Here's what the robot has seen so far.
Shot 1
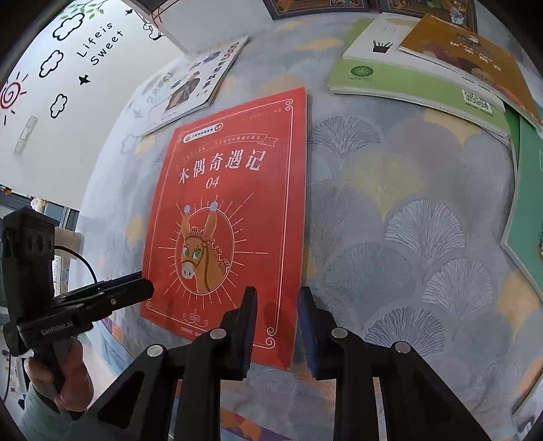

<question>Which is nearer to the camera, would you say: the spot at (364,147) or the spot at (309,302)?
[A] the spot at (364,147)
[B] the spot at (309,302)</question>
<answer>B</answer>
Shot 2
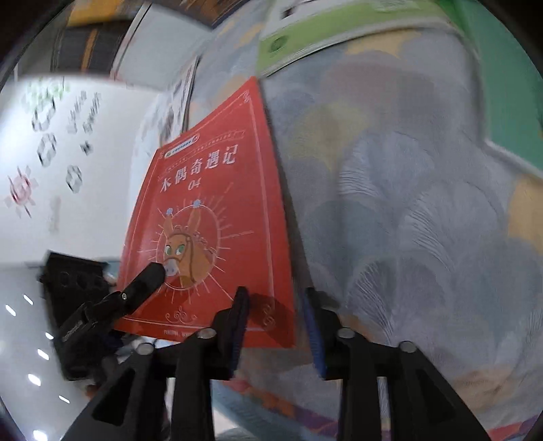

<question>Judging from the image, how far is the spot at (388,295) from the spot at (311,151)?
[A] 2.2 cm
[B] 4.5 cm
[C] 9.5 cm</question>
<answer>C</answer>
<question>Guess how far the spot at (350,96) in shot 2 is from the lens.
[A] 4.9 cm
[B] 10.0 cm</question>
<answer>B</answer>
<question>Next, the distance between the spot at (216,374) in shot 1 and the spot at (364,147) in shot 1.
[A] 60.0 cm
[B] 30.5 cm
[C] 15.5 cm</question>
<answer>C</answer>
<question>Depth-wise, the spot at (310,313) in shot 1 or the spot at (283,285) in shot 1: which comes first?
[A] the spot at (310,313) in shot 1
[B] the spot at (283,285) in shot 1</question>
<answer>A</answer>
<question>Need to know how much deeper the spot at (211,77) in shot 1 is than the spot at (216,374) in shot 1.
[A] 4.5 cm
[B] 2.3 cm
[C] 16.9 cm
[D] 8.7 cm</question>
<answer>C</answer>
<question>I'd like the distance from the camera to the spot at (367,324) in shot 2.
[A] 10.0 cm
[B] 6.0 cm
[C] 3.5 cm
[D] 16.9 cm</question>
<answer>A</answer>
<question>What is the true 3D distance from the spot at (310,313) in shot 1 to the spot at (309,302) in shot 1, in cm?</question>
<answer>1.0 cm</answer>
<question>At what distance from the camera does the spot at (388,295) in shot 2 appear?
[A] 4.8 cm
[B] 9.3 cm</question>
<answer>B</answer>
